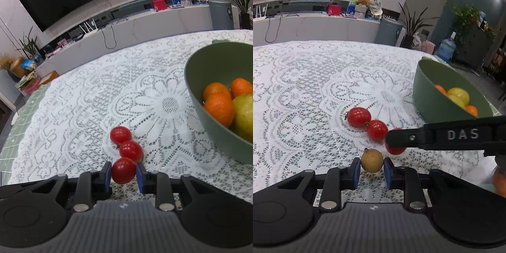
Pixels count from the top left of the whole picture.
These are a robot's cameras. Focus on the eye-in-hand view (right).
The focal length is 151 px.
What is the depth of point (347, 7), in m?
1.41
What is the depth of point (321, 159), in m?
0.18
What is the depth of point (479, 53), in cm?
248.6
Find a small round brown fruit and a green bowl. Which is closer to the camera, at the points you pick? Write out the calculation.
Small round brown fruit: pixel (371, 160), depth: about 14.0 cm
Green bowl: pixel (429, 100), depth: about 24.0 cm
Comparison: 14.0 < 24.0
Closer: small round brown fruit
